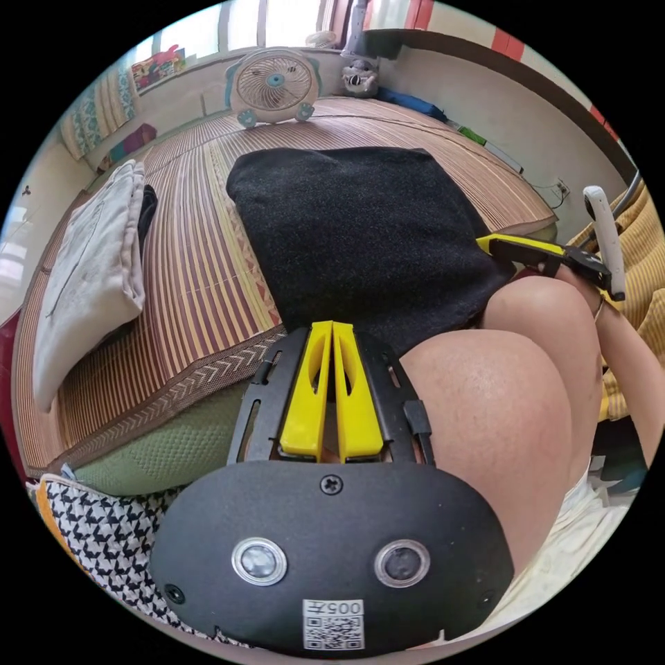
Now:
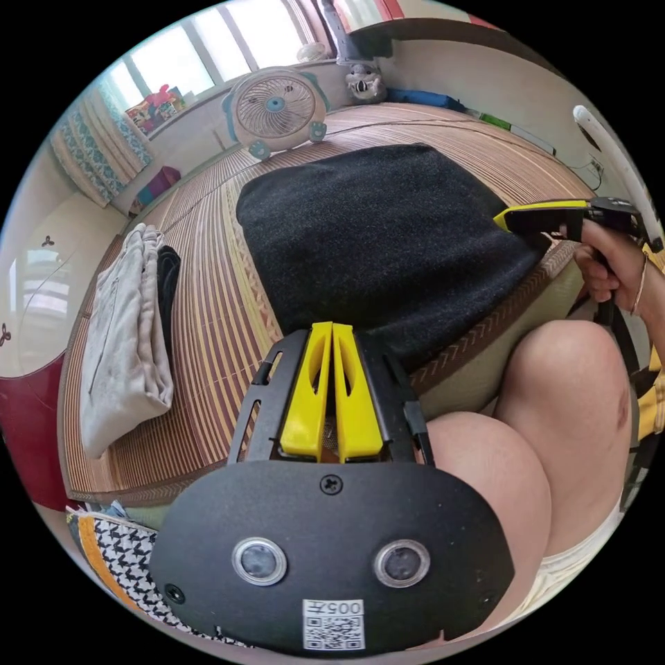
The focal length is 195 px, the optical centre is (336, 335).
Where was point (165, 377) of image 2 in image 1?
[138, 287]
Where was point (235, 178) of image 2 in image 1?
[218, 140]
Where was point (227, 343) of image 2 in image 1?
[204, 263]
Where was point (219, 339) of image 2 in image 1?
[196, 260]
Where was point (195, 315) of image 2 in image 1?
[173, 243]
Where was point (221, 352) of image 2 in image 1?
[197, 271]
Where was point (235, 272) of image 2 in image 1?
[218, 210]
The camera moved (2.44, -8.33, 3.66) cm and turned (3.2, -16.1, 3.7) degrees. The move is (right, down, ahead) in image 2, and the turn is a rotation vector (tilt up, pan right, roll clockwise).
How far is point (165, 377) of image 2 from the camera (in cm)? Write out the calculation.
Match in image 1: (138, 287)
Lens distortion: too large to triangulate
Estimated depth: about 18.3 cm
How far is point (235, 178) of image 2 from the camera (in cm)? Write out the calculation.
Match in image 1: (218, 140)
Lens distortion: too large to triangulate
Estimated depth: about 45.8 cm
